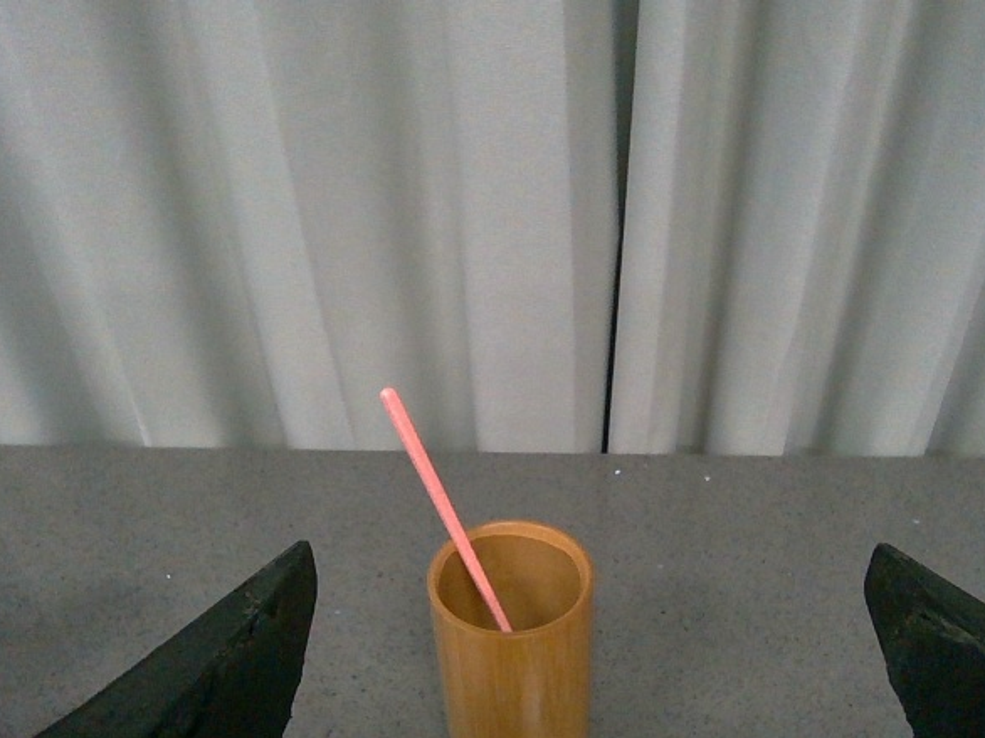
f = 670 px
Prompt: What is the full left/right, up/down, forward/back move of the jaws toward the holder at (508, 681)? Answer in mm. Number only. Count right and down and forward as positive.
Response: -16, 187, 125

Prompt: Do we move right or left to line up with the leaning chopstick at (441, 500)?
Response: left

Prompt: Would the hand remain short of the leaning chopstick at (441, 500) following a 290 mm forward move along its axis? Reply YES or NO.
Response: NO

